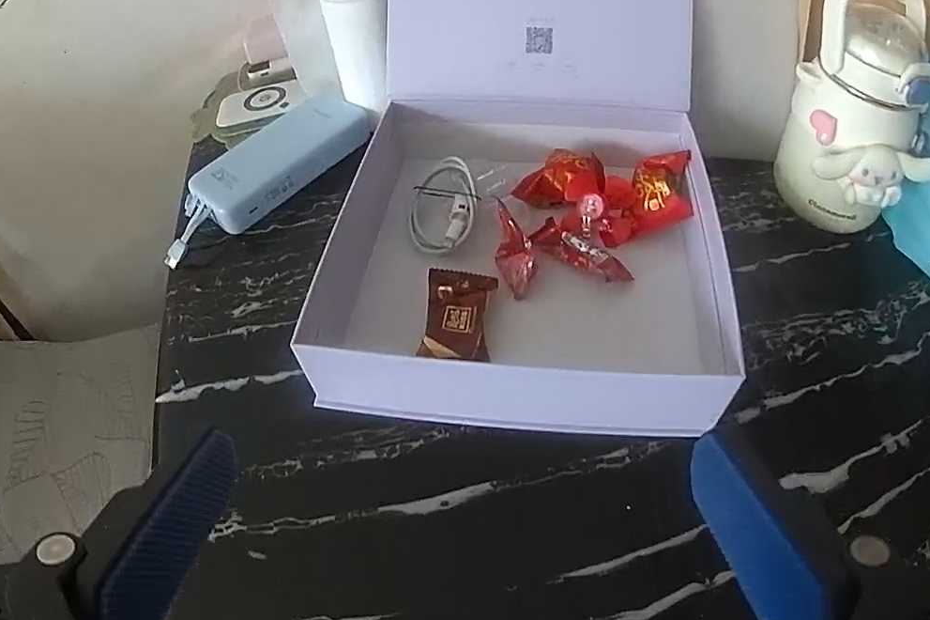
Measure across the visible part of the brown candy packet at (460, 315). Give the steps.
Real size ≈ 3.5 cm
Opposite edges: (426, 312), (485, 318)
Size in the image = sqrt((485 - 426)^2 + (318 - 312)^2) = 59 px
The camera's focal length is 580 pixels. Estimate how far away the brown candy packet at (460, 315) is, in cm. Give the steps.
Depth = focal length * real size / size in the image = 580 * 3.5 / 59 = 34.4 cm
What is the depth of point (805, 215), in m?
0.374
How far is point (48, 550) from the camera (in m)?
0.061
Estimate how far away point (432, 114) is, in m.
0.423
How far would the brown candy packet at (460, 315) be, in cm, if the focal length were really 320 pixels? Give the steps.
Depth = focal length * real size / size in the image = 320 * 3.5 / 59 = 19.0 cm
